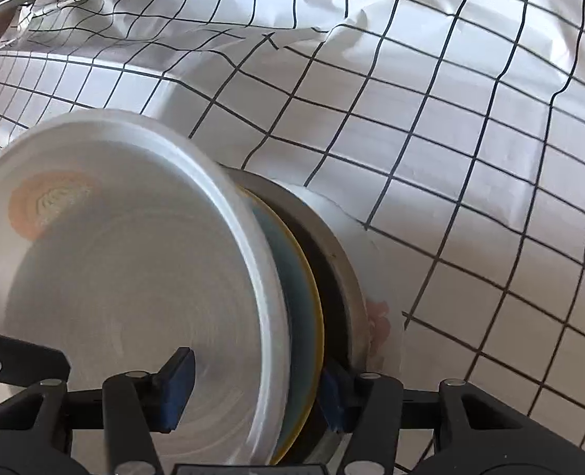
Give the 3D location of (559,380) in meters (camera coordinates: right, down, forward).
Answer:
(0.165, 0.081, 0.183)

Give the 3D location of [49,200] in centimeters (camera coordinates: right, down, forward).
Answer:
(-8.9, -1.5, 12.4)

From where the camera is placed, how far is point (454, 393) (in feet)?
0.27

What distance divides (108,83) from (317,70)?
17.7cm

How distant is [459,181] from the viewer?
0.24 meters

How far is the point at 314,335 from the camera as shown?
0.11m

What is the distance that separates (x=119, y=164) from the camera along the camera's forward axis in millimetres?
119

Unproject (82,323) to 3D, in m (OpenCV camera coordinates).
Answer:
(-0.087, 0.035, 0.142)

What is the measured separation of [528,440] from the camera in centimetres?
5.8

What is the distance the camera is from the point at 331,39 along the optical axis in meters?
0.29

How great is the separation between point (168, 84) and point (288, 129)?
0.318 ft

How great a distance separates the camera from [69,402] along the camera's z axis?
0.07m

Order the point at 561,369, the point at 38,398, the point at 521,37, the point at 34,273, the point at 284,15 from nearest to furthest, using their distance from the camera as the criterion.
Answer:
the point at 38,398
the point at 34,273
the point at 561,369
the point at 521,37
the point at 284,15

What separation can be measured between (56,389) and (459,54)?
0.31 m

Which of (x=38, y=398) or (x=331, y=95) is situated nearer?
(x=38, y=398)

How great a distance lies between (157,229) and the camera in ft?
0.46

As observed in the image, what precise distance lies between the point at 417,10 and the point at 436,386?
0.867 feet

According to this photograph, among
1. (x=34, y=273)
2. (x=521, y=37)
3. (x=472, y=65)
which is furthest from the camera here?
(x=472, y=65)

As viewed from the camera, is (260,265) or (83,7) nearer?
(260,265)

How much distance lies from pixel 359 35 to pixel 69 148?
0.25 metres

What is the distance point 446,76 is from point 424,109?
0.04 metres

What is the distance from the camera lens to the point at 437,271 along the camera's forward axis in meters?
0.22

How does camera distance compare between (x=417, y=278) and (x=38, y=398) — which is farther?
(x=417, y=278)
